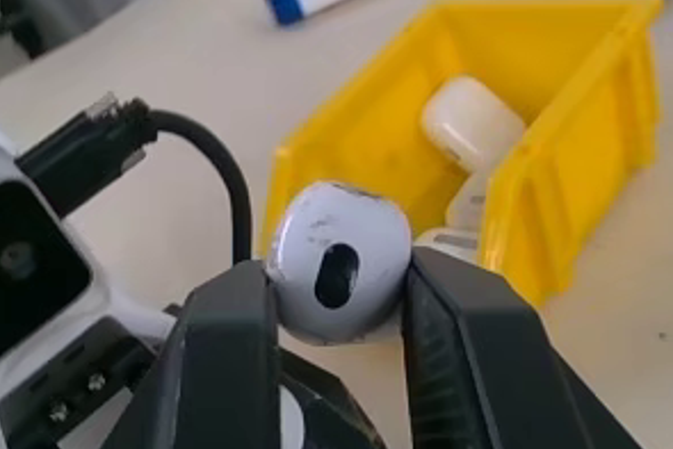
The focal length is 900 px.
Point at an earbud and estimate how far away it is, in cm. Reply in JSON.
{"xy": [341, 242], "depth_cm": 9.9}
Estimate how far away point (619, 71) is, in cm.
37.0
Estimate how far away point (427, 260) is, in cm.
9.7
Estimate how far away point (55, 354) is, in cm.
21.4
